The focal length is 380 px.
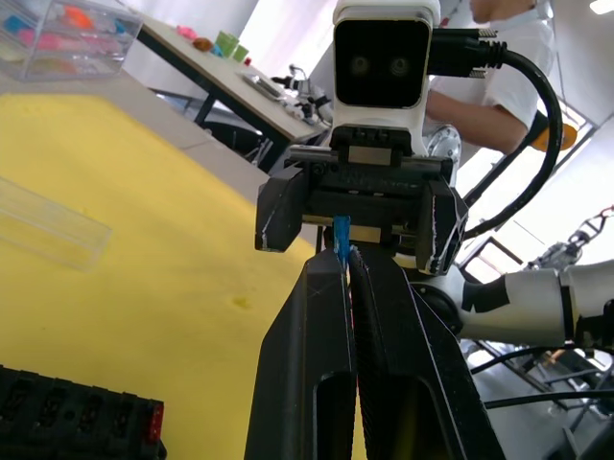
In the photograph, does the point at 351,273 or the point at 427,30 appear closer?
the point at 351,273

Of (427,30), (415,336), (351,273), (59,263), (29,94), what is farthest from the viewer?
(29,94)

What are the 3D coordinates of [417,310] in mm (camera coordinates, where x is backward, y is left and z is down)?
(-70, -21, 16)

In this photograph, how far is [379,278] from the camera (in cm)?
7.6

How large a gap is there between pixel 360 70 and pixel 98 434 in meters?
0.209

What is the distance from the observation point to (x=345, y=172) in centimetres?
17.7

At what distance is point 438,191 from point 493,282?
9.66 inches

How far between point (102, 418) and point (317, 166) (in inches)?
6.30

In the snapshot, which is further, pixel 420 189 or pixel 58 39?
pixel 58 39

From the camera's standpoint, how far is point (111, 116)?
21.42 inches

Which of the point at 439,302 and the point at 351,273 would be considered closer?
the point at 351,273

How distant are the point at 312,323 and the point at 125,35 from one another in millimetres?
755

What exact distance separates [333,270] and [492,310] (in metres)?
0.311

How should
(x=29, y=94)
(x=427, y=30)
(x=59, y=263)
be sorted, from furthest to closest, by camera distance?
(x=29, y=94) → (x=59, y=263) → (x=427, y=30)

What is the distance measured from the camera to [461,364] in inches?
2.43

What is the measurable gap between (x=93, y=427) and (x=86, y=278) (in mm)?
130

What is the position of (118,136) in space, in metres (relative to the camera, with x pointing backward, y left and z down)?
(-0.504, 0.248, -0.118)

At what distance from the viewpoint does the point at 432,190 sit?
0.509ft

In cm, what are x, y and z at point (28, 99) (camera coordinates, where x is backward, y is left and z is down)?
(-44.3, 32.4, -14.8)

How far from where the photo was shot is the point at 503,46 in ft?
0.530

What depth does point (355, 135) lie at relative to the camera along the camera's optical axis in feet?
0.561

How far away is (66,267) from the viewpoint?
272 mm

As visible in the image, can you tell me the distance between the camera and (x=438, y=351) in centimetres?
6.3
